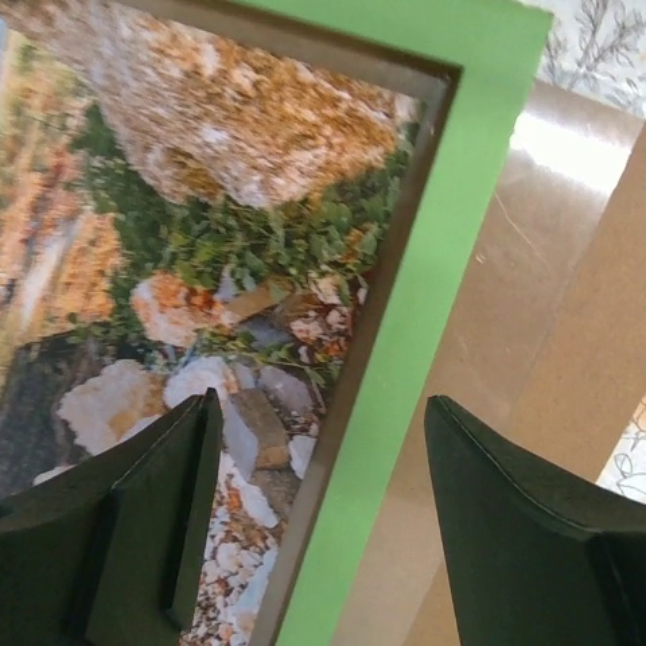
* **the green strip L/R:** Right.
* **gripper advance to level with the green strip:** 9.1 cm.
